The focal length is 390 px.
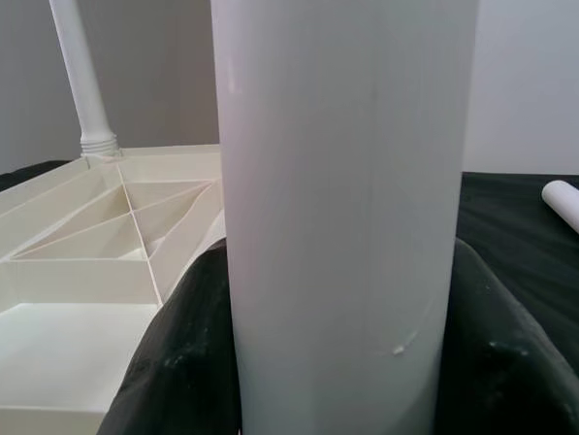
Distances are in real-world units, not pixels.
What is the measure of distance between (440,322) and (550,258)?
0.249 meters

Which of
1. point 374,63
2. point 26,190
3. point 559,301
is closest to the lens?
point 374,63

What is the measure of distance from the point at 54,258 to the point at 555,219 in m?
0.385

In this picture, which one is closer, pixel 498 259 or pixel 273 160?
pixel 273 160

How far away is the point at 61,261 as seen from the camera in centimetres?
25.1

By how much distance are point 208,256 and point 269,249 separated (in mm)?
19

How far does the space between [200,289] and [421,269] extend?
0.034 meters

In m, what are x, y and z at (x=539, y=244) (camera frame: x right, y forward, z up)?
(0.179, 0.279, -0.019)

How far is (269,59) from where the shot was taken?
5.3 centimetres

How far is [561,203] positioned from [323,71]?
329 millimetres

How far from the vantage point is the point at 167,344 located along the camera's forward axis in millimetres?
55

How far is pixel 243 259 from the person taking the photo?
60 mm

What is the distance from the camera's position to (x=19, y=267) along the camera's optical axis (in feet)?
0.842

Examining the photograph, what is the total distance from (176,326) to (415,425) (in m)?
0.041

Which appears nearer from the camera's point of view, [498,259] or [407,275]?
[407,275]

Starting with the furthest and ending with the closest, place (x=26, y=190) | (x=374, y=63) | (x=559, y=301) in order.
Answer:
(x=26, y=190) → (x=559, y=301) → (x=374, y=63)

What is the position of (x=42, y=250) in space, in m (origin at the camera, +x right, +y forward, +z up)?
(-0.172, 0.270, -0.023)

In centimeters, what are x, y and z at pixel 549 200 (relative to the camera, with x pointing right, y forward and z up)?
(21.8, 32.6, 1.4)

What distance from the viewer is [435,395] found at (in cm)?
6.3

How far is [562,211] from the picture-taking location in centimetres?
30.2

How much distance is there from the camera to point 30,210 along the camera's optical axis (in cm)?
31.5

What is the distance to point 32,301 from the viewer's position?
265 mm

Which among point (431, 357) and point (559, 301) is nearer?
point (431, 357)
